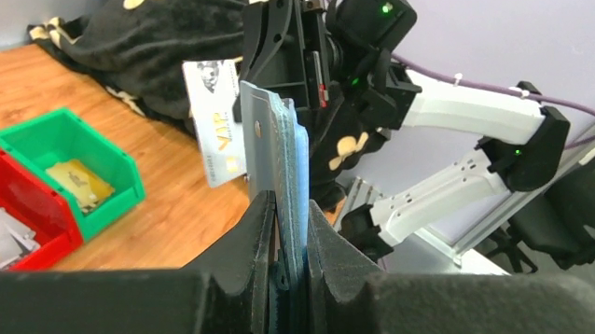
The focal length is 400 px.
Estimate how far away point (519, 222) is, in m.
2.154
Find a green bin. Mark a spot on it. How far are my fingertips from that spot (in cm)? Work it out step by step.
Where the fingertips would meet: pixel (290, 204), depth ≈ 14.9 cm
Green bin: pixel (50, 140), depth ≈ 61.3 cm
Forward = object depth - fingertip depth = 61.3 - 14.9 = 46.4 cm
Right of the fingertips ≈ -37.0 cm
Down from the fingertips ≈ -4.0 cm
Straight-line distance = sqrt(forward^2 + right^2 + down^2) = sqrt(46.4^2 + (-37.0)^2 + (-4.0)^2) = 59.5 cm
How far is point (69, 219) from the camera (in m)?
0.507
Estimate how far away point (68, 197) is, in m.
0.508
